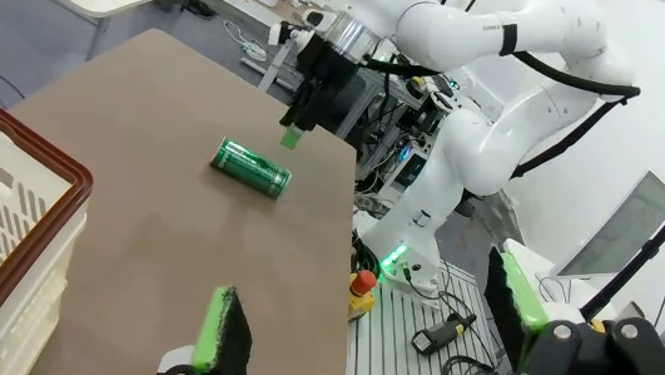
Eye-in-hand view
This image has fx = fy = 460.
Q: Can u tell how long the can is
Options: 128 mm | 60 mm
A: 128 mm
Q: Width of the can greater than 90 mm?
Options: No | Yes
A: No
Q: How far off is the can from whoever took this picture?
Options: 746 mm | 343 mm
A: 746 mm
